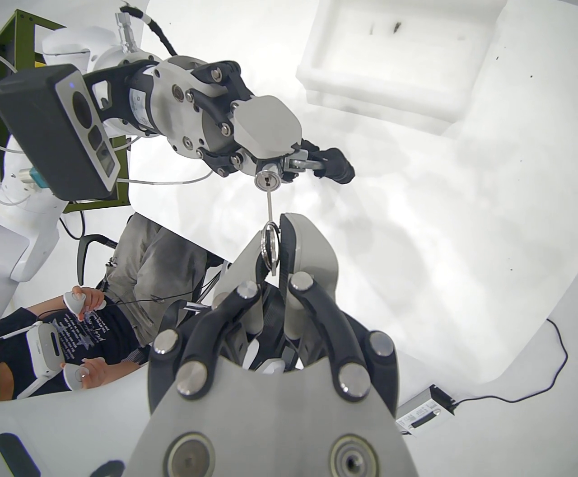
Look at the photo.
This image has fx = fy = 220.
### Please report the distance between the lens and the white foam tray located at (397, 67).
about 31.6 cm

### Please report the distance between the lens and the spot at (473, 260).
about 33.5 cm

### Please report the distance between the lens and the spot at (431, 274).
about 36.4 cm

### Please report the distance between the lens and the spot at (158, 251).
about 75.7 cm

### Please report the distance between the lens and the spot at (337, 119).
about 38.1 cm

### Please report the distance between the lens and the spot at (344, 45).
about 33.9 cm

